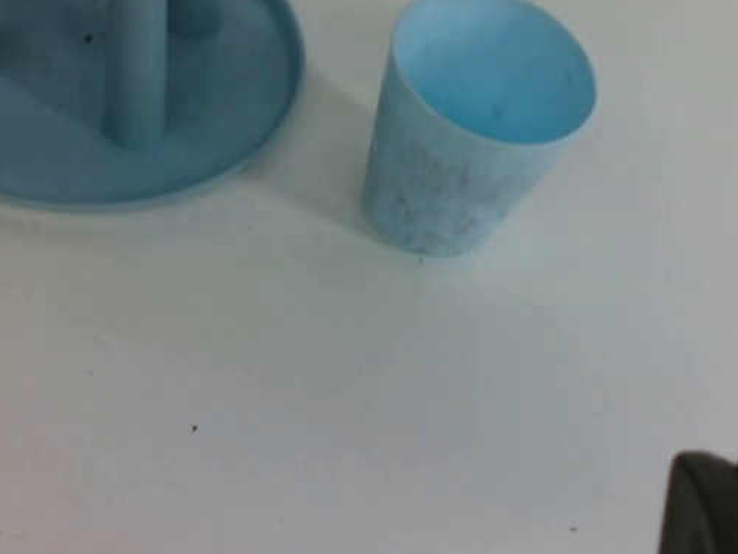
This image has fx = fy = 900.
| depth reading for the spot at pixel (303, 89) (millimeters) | 415 |
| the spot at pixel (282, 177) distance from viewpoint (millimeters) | 383 |
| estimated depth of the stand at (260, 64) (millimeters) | 413 |
